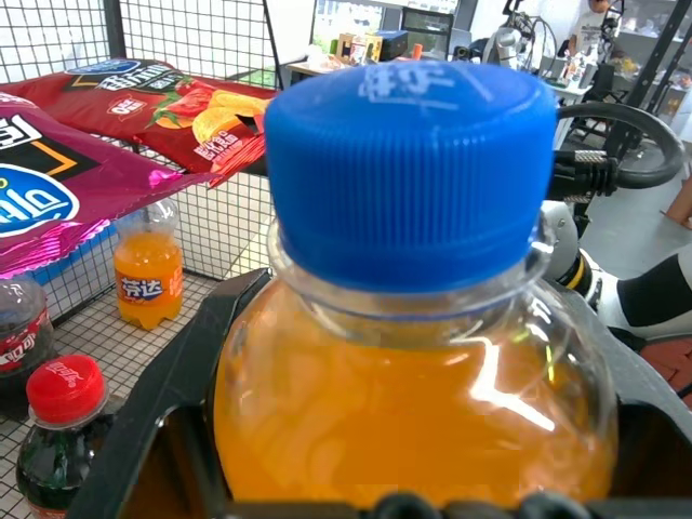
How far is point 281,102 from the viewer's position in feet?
0.20

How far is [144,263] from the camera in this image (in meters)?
0.39

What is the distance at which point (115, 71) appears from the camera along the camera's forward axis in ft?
0.99

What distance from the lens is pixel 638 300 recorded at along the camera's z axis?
1.088ft

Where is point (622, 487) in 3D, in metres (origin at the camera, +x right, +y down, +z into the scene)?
(0.044, 0.036, 0.067)

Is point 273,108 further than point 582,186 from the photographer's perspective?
No

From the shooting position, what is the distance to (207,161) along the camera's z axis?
243 mm

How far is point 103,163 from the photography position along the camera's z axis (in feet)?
0.62

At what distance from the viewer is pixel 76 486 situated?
7.95 inches

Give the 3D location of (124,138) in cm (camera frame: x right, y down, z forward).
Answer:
(-13.0, -7.2, 25.1)

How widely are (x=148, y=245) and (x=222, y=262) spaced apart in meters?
0.16

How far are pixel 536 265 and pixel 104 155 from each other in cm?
19.6

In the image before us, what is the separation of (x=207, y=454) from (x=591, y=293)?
12.68 inches

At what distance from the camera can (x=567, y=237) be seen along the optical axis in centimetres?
25.3

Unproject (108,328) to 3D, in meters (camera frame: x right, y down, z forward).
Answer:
(-0.238, 0.068, 0.428)

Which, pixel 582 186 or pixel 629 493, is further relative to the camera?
pixel 582 186

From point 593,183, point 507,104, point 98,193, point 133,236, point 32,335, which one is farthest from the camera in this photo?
point 133,236

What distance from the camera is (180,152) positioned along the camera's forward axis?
24.4 cm

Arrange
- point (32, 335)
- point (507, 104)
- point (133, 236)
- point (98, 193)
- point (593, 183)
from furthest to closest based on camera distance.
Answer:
1. point (133, 236)
2. point (32, 335)
3. point (98, 193)
4. point (593, 183)
5. point (507, 104)

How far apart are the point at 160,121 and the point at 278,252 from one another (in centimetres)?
23.2

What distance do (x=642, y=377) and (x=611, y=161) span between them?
90 millimetres

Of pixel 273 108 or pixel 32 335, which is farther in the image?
pixel 32 335

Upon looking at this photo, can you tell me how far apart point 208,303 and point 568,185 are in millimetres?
117
